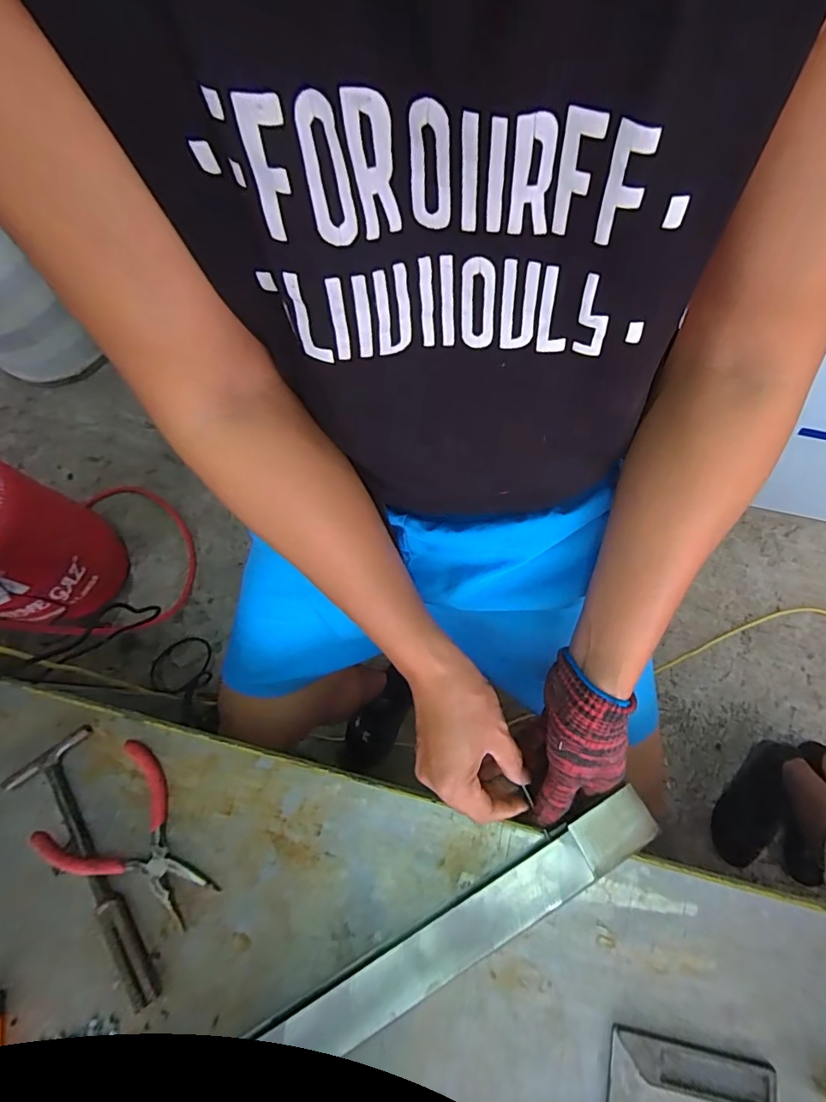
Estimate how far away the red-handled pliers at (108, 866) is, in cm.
42.4
